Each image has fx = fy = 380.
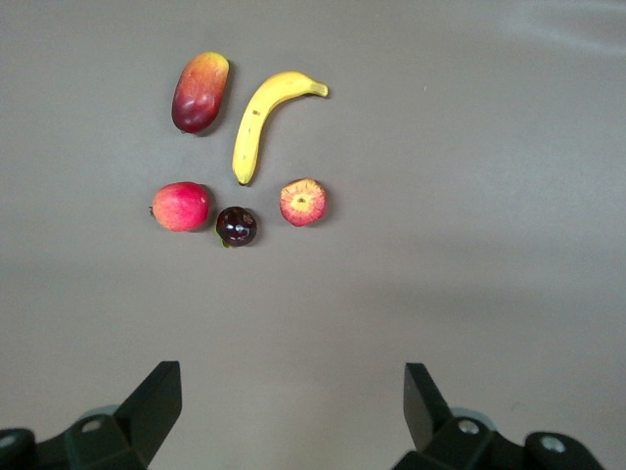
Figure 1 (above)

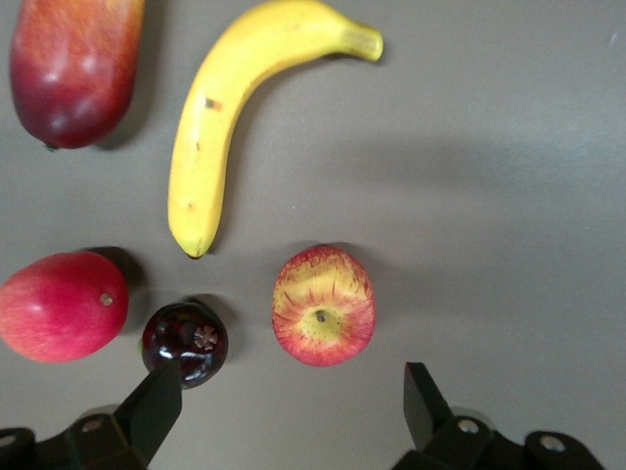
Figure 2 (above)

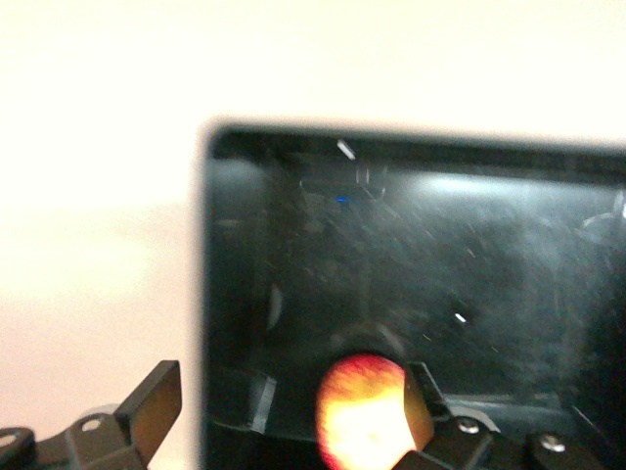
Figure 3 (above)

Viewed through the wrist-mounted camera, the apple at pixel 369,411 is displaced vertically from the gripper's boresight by 4.7 cm down.
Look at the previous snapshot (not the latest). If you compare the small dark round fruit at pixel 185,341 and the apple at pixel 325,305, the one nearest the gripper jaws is the apple.
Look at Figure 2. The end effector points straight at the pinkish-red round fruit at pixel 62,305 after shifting 14.9 cm left and 1.4 cm up.
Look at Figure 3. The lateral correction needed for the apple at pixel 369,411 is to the right.
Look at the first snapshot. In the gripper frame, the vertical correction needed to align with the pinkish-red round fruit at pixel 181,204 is 7.7 cm up.
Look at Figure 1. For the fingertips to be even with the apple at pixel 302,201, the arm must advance 37.4 cm.
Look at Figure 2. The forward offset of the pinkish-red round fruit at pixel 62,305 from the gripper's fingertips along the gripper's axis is 7.2 cm.
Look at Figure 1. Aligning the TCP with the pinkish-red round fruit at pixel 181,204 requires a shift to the left.
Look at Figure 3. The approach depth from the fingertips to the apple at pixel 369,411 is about 5.9 cm.
